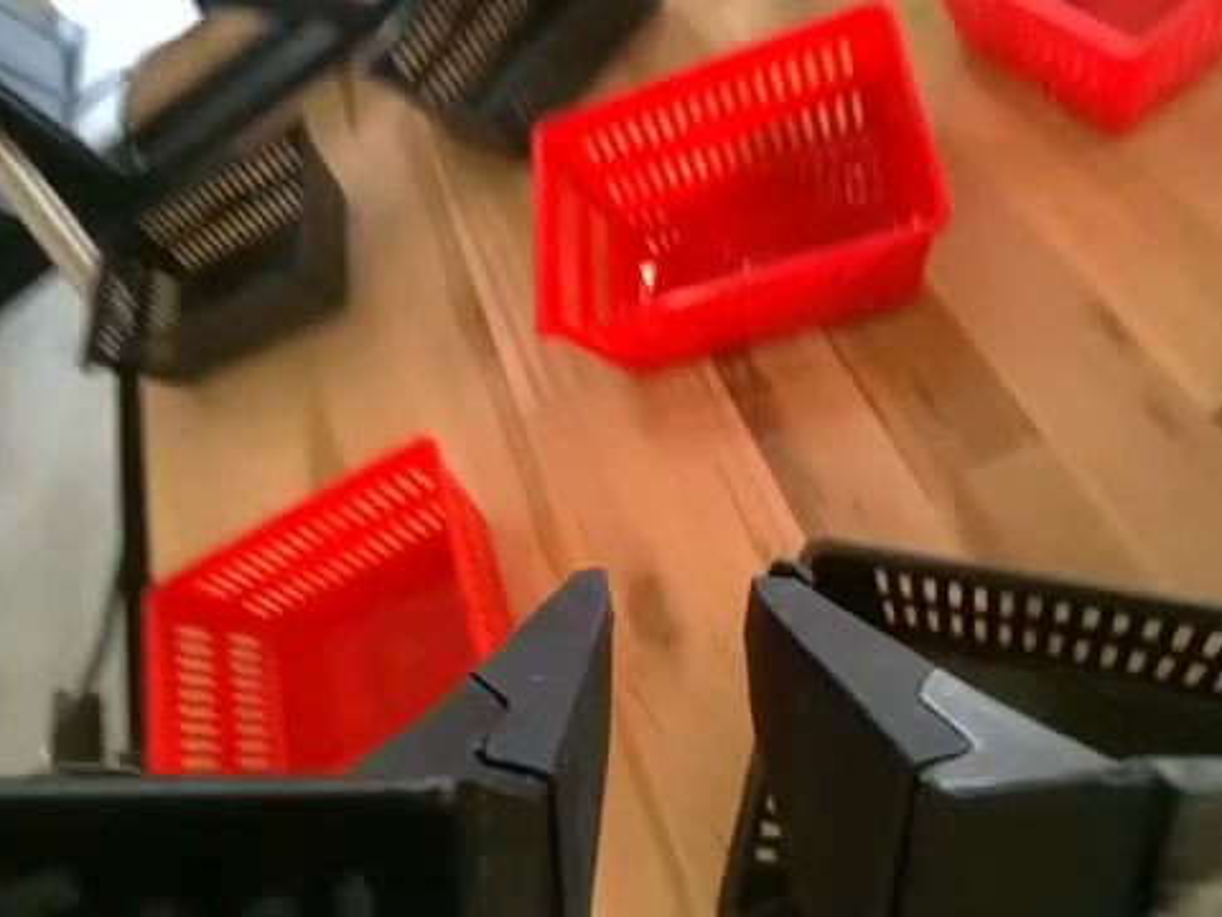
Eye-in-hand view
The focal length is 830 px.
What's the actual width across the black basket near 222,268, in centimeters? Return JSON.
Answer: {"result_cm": 15.9}
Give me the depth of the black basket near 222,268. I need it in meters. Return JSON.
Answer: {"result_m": 0.516}
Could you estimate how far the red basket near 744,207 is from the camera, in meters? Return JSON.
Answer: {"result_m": 0.376}
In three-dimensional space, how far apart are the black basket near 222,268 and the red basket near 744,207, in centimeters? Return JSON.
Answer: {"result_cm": 33.4}
